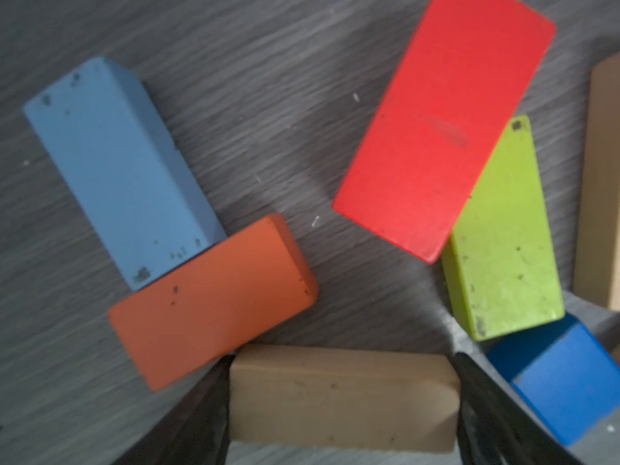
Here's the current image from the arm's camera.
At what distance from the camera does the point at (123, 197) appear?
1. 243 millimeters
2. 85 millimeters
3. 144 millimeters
2
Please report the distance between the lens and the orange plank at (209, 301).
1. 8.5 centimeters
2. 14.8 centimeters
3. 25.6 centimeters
1
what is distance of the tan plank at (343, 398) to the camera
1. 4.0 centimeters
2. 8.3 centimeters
2
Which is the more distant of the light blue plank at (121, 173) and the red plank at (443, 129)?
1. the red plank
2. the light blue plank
2
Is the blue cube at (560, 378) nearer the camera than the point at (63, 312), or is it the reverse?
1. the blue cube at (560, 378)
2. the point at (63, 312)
1
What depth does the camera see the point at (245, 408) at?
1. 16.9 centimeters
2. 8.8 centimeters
2
